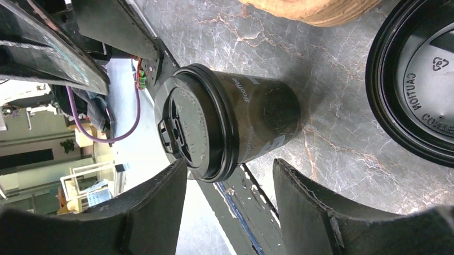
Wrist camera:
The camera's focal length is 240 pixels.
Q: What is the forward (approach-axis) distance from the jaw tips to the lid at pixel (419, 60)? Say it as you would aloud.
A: three centimetres
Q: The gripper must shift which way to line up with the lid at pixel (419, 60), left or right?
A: right
